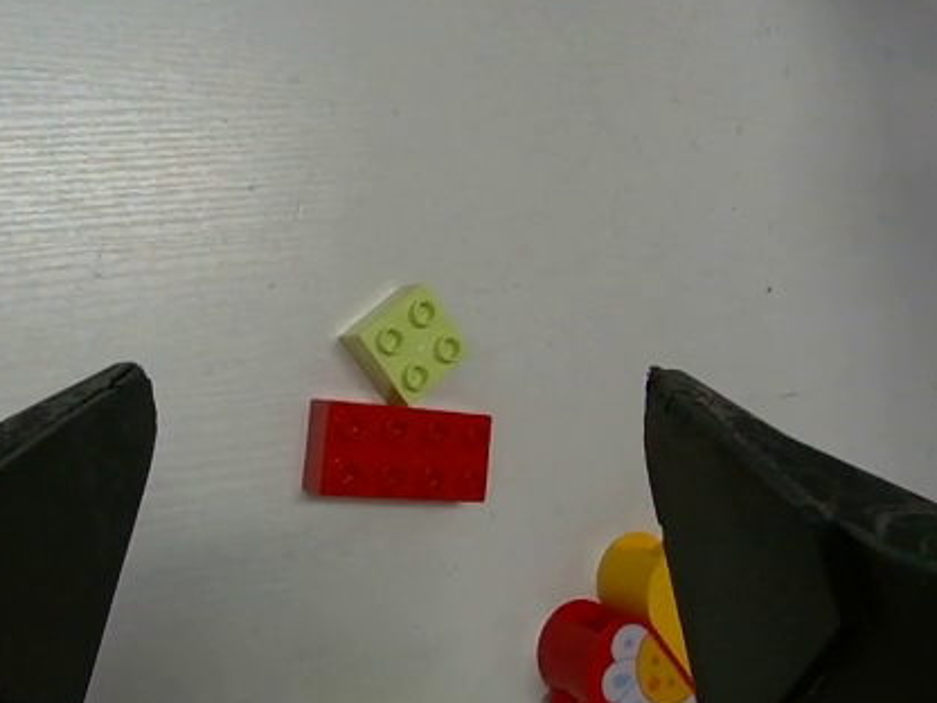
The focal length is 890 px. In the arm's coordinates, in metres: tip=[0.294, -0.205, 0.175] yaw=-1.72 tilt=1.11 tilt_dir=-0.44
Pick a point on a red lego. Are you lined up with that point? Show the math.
Red lego: at (370, 449)
Spot straight below the gripper: (172, 401)
Offset right in the picture ≈ 0.063 m
Offset up in the picture ≈ -0.015 m
Picture right, in the arm's axes = (cos(yaw), sin(yaw)) = (cos(-1.72), sin(-1.72)) = (-0.149, -0.989)
Picture up, in the arm's axes = (-sin(yaw), cos(yaw)) = (0.989, -0.149)
Move = offset right * picture right + offset up * picture up = 0.063 * (-0.149, -0.989) + (-0.015) * (0.989, -0.149) = (-0.024, -0.060) m
Goal = tip + move = (0.294, -0.205) + (-0.024, -0.060) = (0.270, -0.265) m
Distance to move = sqrt((-0.024)^2 + (-0.060)^2) = 0.065 m
Lined up (within 0.02 m)? 0.065 >= 0.02, so no
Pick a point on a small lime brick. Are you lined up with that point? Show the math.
Small lime brick: at (406, 345)
Spot straight below the gripper: (172, 401)
Offset right in the picture ≈ 0.076 m
Offset up in the picture ≈ 0.020 m
Picture right, in the arm's axes = (cos(yaw), sin(yaw)) = (cos(-1.72), sin(-1.72)) = (-0.149, -0.989)
Picture up, in the arm's axes = (-sin(yaw), cos(yaw)) = (0.989, -0.149)
Move = offset right * picture right + offset up * picture up = 0.076 * (-0.149, -0.989) + 0.020 * (0.989, -0.149) = (0.008, -0.078) m
Goal = tip + move = (0.294, -0.205) + (0.008, -0.078) = (0.302, -0.283) m
Distance to move = sqrt(0.008^2 + (-0.078)^2) = 0.078 m
Lined up (within 0.02 m)? 0.078 >= 0.02, so no
